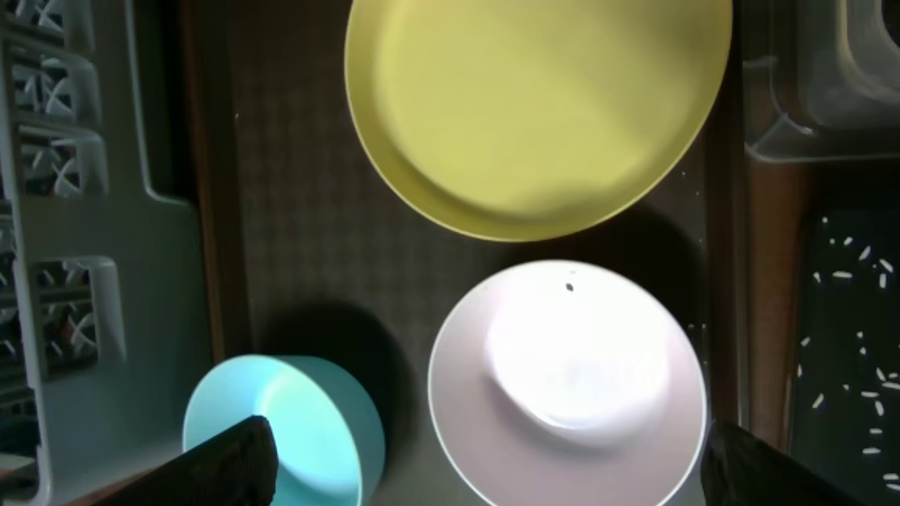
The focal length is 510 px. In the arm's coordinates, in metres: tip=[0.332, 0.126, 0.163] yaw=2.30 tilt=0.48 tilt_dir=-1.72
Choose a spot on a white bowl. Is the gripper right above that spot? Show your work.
White bowl: at (569, 405)
Going straight down, the gripper lands at: (590, 329)
Offset right in the image ≈ -0.010 m
Offset up in the image ≈ -0.041 m
Image right, in the arm's axes = (cos(yaw), sin(yaw)) = (cos(2.30), sin(2.30)) = (-0.666, 0.746)
Image up, in the arm's axes = (-sin(yaw), cos(yaw)) = (-0.746, -0.666)
Move = offset right · image right + offset up · image up = -0.010 · (-0.666, 0.746) + (-0.041) · (-0.746, -0.666) = (0.037, 0.020) m
Target = tip + move = (0.332, 0.126) + (0.037, 0.020) = (0.369, 0.146) m
Length of the move = √(0.037² + 0.020²) = 0.042 m
Lined up (within 0.02 m)? 0.042 ≥ 0.02, so no
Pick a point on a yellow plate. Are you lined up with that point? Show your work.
Yellow plate: at (530, 101)
Going straight down, the gripper lands at: (590, 329)
Offset right in the image ≈ -0.032 m
Offset up in the image ≈ 0.114 m
Image right, in the arm's axes = (cos(yaw), sin(yaw)) = (cos(2.30), sin(2.30)) = (-0.666, 0.746)
Image up, in the arm's axes = (-sin(yaw), cos(yaw)) = (-0.746, -0.666)
Move = offset right · image right + offset up · image up = -0.032 · (-0.666, 0.746) + 0.114 · (-0.746, -0.666) = (-0.064, -0.100) m
Target = tip + move = (0.332, 0.126) + (-0.064, -0.100) = (0.268, 0.026) m
Length of the move = √((-0.064)² + (-0.100)²) = 0.119 m
Lined up (within 0.02 m)? 0.119 ≥ 0.02, so no
